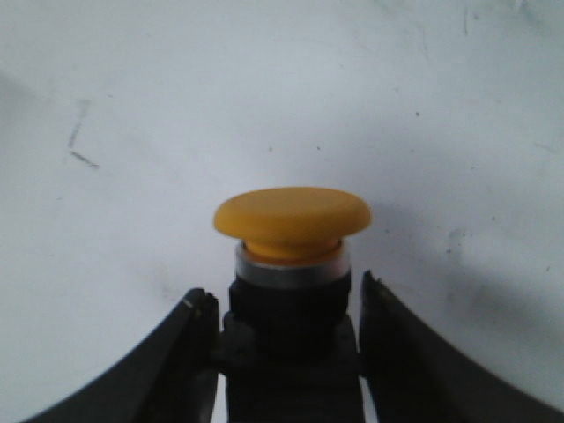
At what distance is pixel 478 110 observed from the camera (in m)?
0.188

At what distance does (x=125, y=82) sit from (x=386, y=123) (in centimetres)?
12.7

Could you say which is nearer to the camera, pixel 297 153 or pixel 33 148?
pixel 297 153

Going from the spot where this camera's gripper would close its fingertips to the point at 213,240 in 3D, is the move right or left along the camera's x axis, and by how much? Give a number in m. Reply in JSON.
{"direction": "left", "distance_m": 0.035}

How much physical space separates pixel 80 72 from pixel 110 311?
0.121 meters

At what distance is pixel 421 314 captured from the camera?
0.642 feet

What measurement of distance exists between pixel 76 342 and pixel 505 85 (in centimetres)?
23.8

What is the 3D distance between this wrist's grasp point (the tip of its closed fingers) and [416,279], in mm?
98

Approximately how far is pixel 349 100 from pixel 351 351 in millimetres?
133

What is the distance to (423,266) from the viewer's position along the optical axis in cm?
19.5

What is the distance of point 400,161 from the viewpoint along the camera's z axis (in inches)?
7.65

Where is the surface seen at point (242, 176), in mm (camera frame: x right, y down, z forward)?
(-17, -12, 206)

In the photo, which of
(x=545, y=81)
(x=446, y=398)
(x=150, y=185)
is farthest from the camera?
(x=150, y=185)

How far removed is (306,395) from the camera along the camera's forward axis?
0.102 m

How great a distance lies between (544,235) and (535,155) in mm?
34

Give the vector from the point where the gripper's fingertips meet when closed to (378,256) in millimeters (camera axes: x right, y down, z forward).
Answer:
(42, -7, 81)

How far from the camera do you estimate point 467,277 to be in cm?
19.2

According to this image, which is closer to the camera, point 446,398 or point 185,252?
point 446,398

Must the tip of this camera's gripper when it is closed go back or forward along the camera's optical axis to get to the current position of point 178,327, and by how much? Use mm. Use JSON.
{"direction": "back", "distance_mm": 27}

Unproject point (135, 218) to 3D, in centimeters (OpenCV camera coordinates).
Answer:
(-7.1, 0.8, 21.6)

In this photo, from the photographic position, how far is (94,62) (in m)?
0.217

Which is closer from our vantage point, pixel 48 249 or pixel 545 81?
pixel 545 81

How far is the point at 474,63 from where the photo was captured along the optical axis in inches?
7.40

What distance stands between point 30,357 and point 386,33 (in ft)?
0.786

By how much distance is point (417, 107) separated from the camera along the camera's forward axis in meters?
0.192

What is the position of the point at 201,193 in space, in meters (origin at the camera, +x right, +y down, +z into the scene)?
(-0.038, -0.004, 0.210)

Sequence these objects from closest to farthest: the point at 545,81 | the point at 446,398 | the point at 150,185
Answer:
the point at 446,398, the point at 545,81, the point at 150,185
